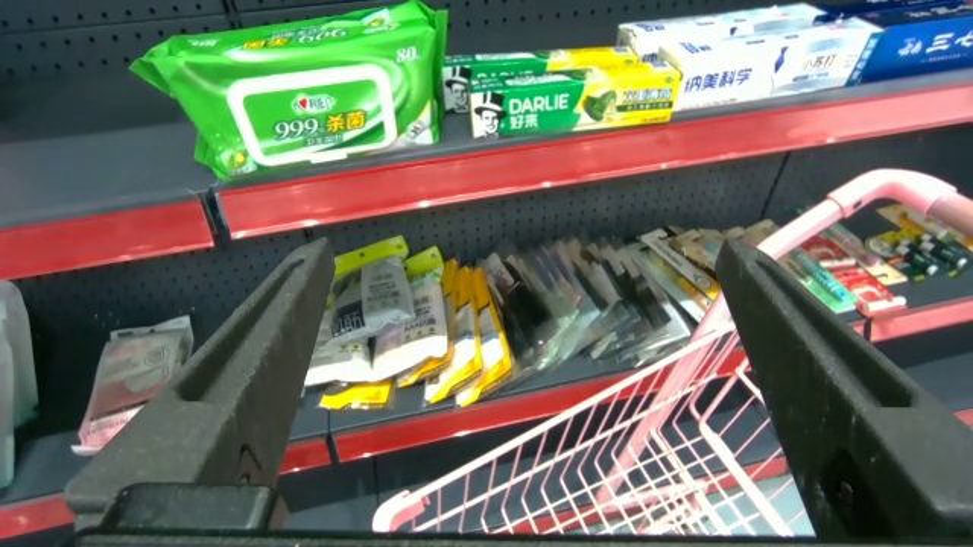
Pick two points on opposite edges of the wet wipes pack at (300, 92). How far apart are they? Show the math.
Physical size ≈ 18.7 cm
Endpoints: (184, 110), (441, 71)
Apparent size = √((441 - 184)² + (110 - 71)²) = 260 px
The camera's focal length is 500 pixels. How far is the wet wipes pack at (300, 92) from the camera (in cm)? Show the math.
Distance from the camera = focal length · physical size / apparent size = 500 · 18.7 / 260 = 36.0 cm
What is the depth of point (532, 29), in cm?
64.5
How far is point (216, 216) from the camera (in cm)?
41.3
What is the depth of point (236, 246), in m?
0.785
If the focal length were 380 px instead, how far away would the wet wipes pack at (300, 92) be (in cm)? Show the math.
Distance from the camera = focal length · physical size / apparent size = 380 · 18.7 / 260 = 27.3 cm
